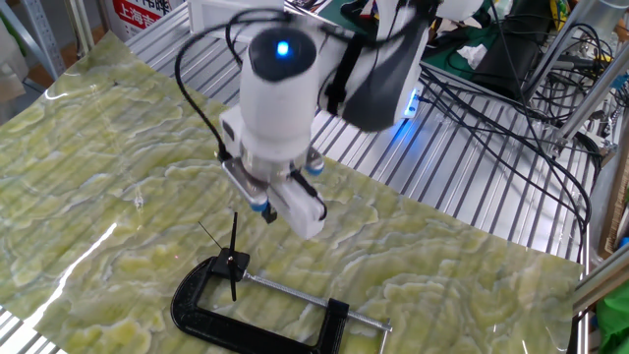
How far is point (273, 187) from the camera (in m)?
0.60
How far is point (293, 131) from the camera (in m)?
0.49
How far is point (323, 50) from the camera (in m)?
0.51
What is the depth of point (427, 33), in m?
0.98
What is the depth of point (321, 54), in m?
0.51
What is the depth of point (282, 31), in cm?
46.5
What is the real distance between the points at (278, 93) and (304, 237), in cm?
22.4
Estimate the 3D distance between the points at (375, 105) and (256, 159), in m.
0.16
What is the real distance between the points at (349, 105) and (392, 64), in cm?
6.7
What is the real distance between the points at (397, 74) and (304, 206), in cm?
19.8
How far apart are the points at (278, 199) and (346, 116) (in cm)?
15.3
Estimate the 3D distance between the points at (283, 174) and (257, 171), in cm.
3.2
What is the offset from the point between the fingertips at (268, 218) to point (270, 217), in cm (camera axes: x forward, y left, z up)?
-2.3, -0.5, 0.4
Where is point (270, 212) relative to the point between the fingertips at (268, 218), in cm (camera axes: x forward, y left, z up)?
-4.6, -0.8, 1.3
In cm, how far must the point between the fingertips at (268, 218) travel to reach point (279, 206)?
12.1
